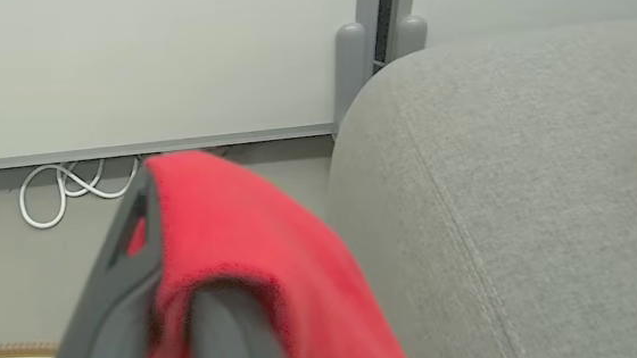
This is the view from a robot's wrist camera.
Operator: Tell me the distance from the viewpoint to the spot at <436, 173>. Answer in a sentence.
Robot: The camera is 386 mm from the spot at <436, 173>.
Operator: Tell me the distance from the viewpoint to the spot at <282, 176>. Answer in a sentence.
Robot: The camera is 897 mm from the spot at <282, 176>.
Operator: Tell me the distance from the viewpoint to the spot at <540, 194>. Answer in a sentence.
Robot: The camera is 344 mm from the spot at <540, 194>.
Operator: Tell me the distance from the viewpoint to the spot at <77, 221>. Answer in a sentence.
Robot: The camera is 799 mm from the spot at <77, 221>.
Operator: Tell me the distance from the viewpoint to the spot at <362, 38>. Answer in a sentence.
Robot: The camera is 789 mm from the spot at <362, 38>.
